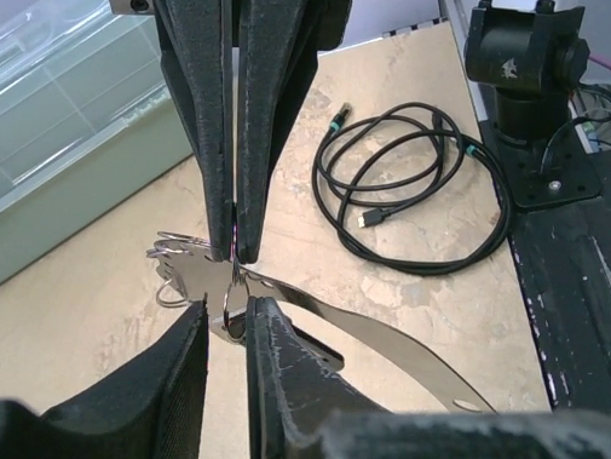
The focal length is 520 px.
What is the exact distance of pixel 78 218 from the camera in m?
0.650

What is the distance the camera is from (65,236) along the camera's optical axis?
26.05 inches

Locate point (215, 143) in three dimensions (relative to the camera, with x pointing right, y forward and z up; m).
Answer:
(-0.022, 0.125, 0.021)

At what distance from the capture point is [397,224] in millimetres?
526

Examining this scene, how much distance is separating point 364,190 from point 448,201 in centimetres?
8.5

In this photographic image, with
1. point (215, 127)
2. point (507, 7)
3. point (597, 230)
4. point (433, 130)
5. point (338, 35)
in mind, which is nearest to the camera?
point (215, 127)

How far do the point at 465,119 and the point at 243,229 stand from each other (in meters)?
0.501

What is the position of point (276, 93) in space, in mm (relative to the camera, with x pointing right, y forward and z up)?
(-7, 125, 33)

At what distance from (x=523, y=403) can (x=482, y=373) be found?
35 millimetres

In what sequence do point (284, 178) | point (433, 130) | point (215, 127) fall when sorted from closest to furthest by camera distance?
point (215, 127), point (433, 130), point (284, 178)

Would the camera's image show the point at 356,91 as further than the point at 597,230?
Yes

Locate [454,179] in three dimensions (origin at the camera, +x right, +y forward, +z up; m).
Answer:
(0.149, 0.538, 0.050)

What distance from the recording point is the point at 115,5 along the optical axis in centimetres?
16.7

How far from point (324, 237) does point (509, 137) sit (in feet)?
0.670

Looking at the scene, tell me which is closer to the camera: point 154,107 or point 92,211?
point 154,107

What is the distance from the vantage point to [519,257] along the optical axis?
1.522 feet

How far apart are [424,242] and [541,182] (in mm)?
118

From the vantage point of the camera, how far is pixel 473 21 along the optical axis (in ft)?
1.416

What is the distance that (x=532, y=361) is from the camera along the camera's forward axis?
0.410 meters

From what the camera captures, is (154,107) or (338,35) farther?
(154,107)

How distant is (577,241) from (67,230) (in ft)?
1.885

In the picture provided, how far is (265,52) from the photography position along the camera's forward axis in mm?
120

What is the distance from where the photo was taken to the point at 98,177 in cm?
62.3
